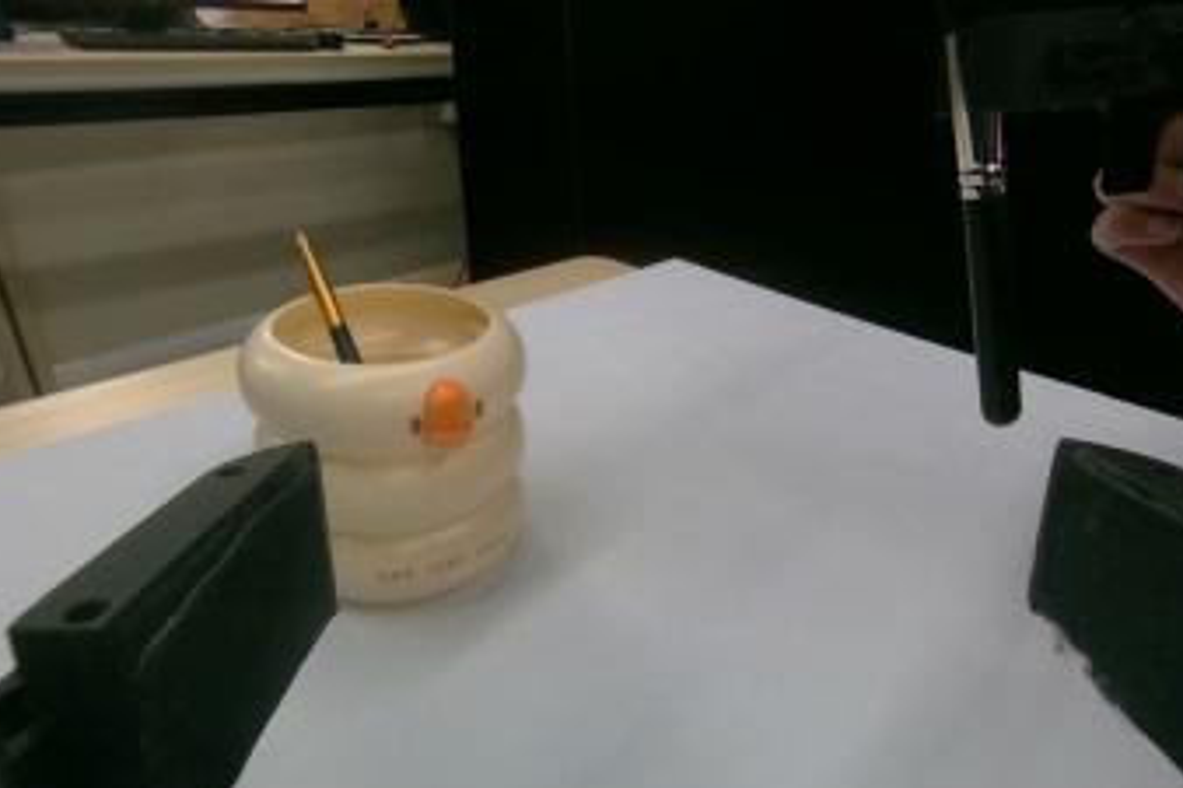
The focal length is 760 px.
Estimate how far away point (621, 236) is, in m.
1.49
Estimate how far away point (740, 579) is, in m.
0.31
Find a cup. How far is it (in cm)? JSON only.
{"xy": [407, 418], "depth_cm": 24.5}
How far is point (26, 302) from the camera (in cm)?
128.9
